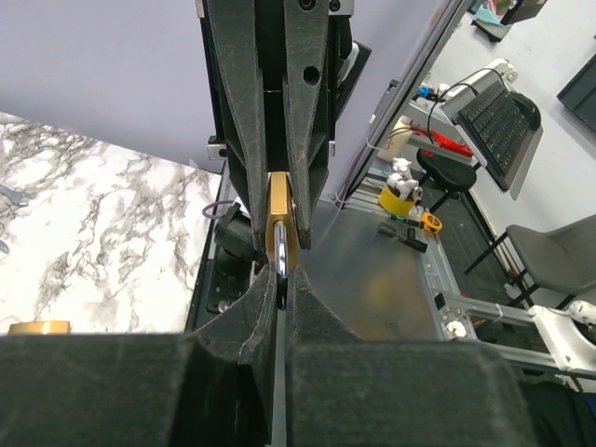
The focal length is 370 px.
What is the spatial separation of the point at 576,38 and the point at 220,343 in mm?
3070

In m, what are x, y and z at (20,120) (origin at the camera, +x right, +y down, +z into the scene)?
(-0.566, -0.217, 0.728)

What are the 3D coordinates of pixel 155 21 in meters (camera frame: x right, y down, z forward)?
(-0.260, -0.369, 0.646)

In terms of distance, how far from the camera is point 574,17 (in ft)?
7.625

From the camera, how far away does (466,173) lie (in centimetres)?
178.2

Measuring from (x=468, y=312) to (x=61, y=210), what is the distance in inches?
33.15

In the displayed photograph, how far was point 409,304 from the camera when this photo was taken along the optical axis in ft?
2.567

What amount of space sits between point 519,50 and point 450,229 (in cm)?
147.0

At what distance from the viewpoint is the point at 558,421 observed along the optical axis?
0.770 m

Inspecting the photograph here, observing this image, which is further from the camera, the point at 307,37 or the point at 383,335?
the point at 383,335

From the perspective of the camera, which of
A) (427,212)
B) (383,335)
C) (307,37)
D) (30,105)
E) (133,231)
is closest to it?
(307,37)

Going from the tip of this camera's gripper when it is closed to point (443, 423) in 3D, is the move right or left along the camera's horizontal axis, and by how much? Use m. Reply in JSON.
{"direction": "right", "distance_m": 0.018}

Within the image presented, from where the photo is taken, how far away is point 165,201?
0.727m

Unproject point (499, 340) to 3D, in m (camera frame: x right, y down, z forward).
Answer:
(0.447, 0.252, 0.811)

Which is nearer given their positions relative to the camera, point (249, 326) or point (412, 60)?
point (249, 326)

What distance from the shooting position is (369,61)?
70.5cm

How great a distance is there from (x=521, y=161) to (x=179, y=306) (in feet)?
2.122

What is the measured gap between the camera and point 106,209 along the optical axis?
0.663 meters

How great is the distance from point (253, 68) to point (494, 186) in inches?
118.00

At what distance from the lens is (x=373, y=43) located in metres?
0.679

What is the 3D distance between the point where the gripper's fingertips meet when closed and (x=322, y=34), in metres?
0.112

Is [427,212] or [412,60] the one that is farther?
[427,212]

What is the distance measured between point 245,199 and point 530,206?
8.905 feet

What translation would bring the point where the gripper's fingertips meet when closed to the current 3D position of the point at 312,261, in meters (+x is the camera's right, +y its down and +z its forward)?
(0.031, 0.051, 0.614)

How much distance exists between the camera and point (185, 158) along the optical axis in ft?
2.821

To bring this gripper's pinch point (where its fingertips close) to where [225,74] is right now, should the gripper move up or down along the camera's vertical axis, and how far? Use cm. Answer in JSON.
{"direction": "up", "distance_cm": 9.1}

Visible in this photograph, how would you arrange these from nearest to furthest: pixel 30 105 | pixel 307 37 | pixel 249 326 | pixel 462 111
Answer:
pixel 249 326 < pixel 307 37 < pixel 462 111 < pixel 30 105
